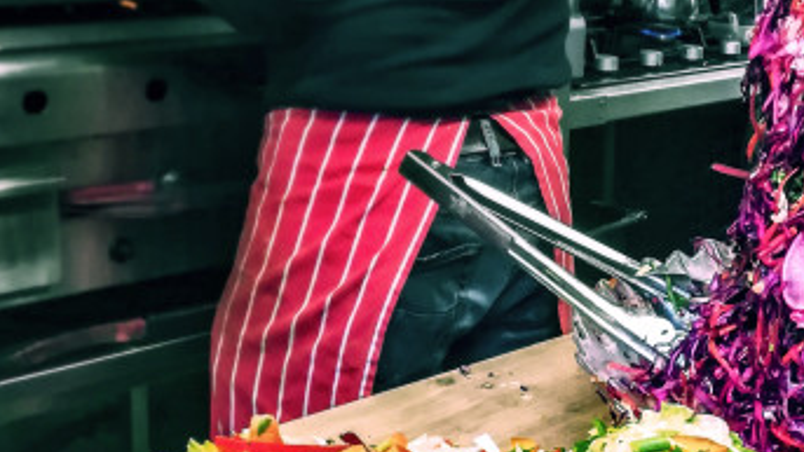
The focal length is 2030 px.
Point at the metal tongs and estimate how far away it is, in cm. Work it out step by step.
Pixel: (547, 270)
Opposite edges: (404, 158), (678, 338)
Size in pixels = √((678 - 404)² + (338 - 158)²) = 328 px
Real size ≈ 22.8 cm
Depth = focal length · real size / size in pixels = 2030 · 22.8 / 328 = 141.1 cm
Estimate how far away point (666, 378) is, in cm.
128.3
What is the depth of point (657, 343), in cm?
132.0
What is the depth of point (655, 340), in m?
1.323
